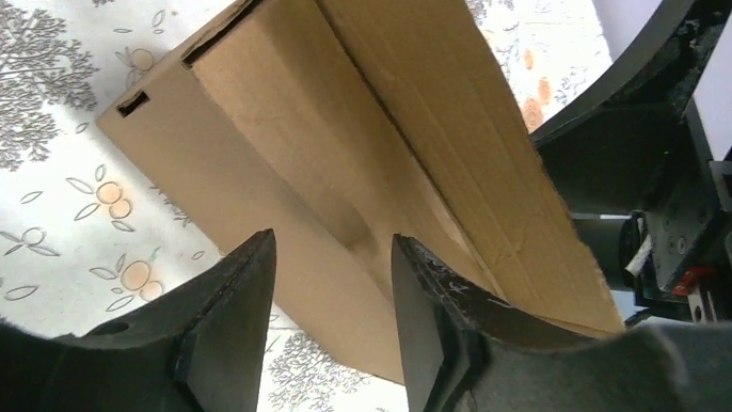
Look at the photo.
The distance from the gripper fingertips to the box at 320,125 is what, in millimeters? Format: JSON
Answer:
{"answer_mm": 40}
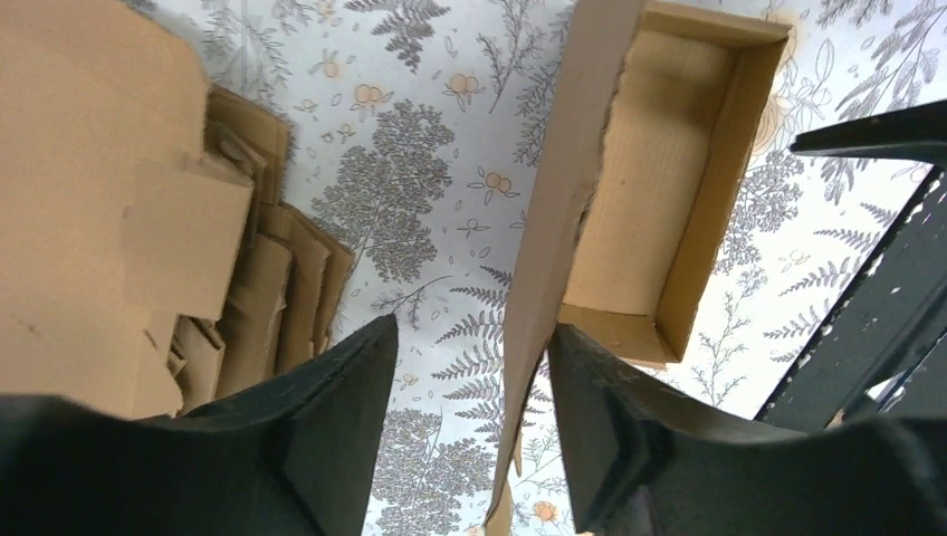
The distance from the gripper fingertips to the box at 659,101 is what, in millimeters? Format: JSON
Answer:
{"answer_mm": 202}
